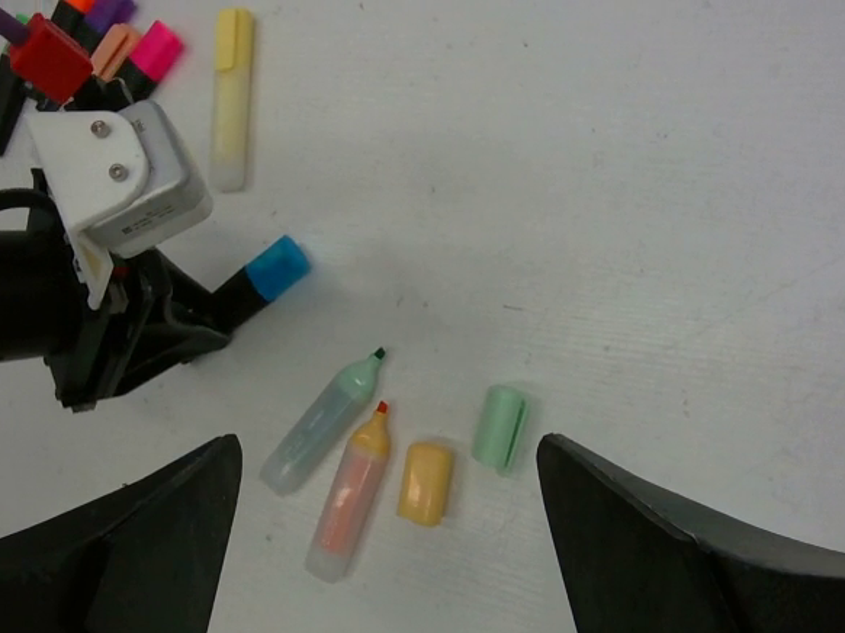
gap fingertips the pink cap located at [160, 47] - 355mm.
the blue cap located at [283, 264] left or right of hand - Left.
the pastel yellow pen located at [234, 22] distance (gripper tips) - 323mm.
